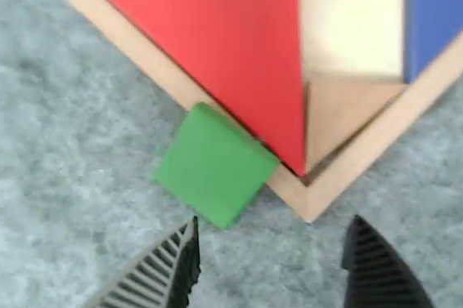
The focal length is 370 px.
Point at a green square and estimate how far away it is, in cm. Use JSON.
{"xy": [216, 164], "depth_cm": 12.9}
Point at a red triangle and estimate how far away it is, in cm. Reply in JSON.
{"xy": [231, 51], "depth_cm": 12.5}
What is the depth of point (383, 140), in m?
0.129
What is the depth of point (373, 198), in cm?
13.5
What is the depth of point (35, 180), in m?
0.143
